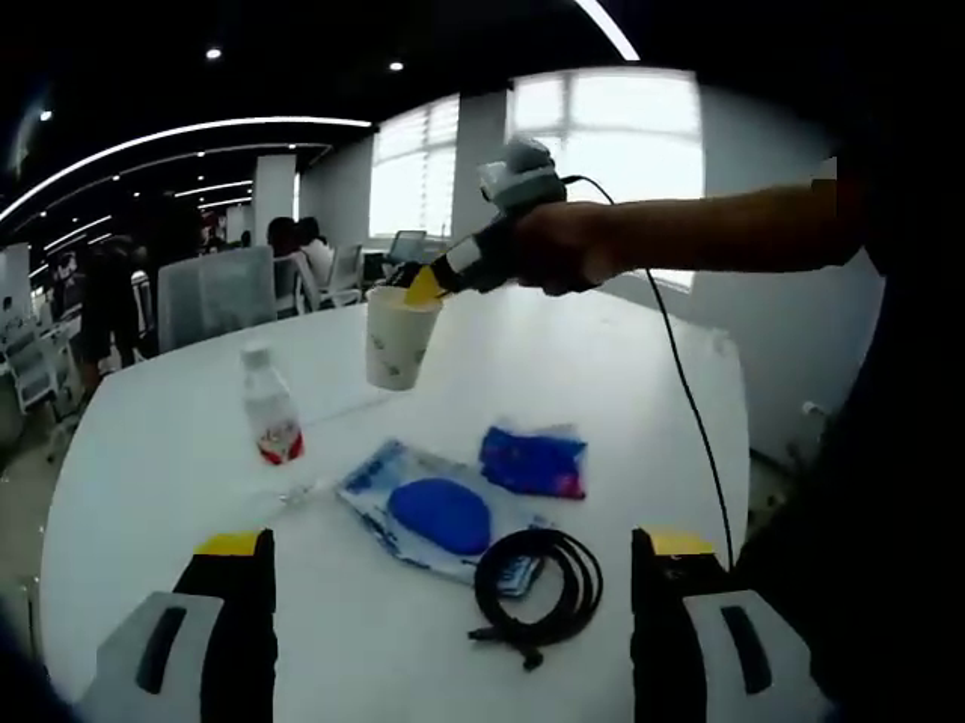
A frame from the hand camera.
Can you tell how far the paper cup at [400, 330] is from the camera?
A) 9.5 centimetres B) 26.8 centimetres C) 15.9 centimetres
B
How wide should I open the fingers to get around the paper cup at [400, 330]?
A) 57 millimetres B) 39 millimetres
A
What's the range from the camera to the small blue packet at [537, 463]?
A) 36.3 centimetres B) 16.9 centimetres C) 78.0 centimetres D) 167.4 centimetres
A
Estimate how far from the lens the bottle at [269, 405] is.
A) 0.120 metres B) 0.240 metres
B
